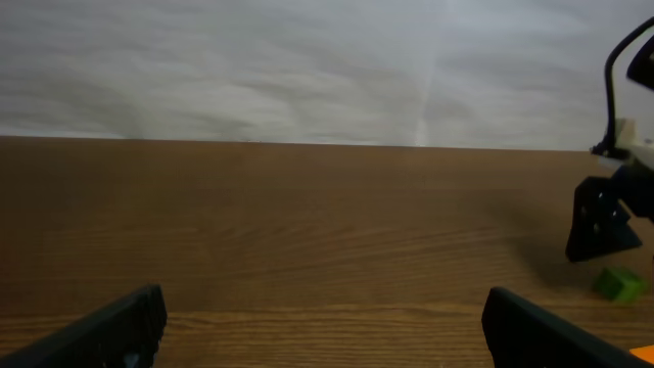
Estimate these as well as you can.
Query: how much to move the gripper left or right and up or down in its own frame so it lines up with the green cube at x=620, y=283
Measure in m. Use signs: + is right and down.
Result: 0.294, 0.165
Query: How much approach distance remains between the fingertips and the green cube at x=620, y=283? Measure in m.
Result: 0.203
